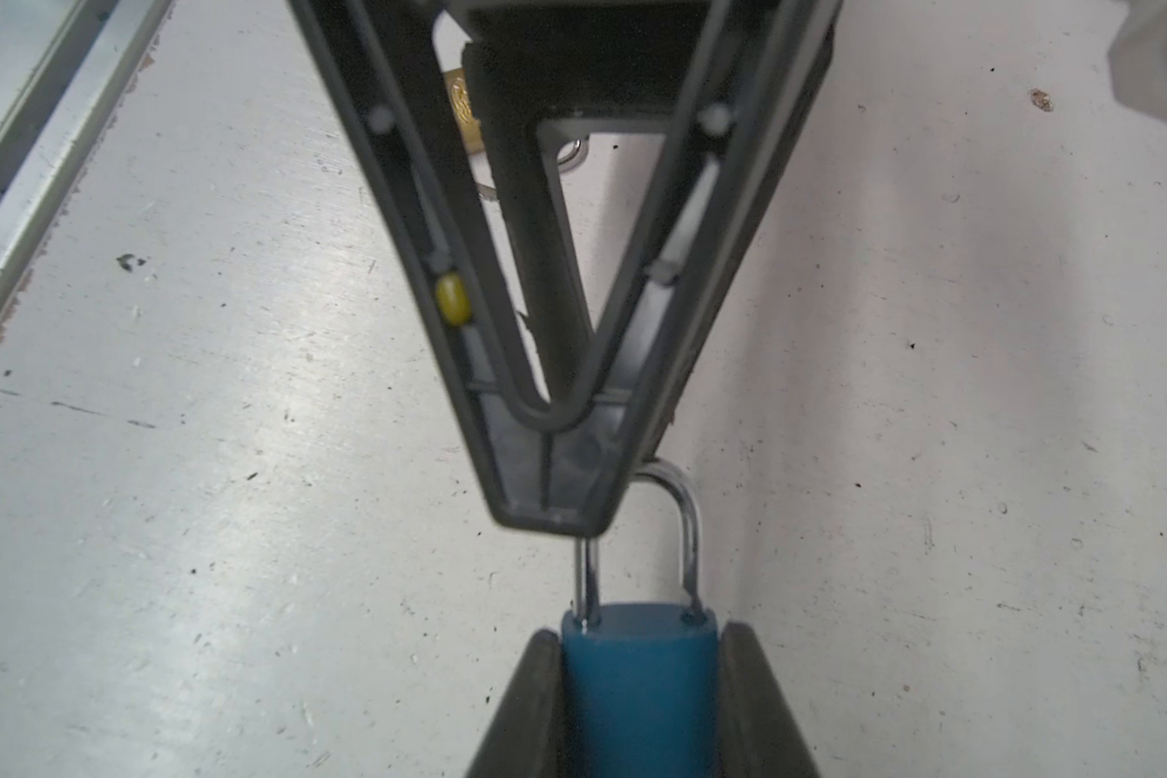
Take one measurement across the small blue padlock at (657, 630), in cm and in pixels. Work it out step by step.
True size ≈ 2.4 cm
Endpoints: (561, 634), (716, 629)
Apparent size = √((716 - 561)² + (634 - 629)²) = 155 px
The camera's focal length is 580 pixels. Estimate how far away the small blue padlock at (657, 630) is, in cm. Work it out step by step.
Depth = focal length × true size / apparent size = 580 × 2.4 / 155 = 9.0 cm
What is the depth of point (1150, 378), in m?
0.233
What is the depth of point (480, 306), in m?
0.076
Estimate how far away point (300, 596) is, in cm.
15.1
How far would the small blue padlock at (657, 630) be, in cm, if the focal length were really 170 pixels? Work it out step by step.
Depth = focal length × true size / apparent size = 170 × 2.4 / 155 = 2.6 cm
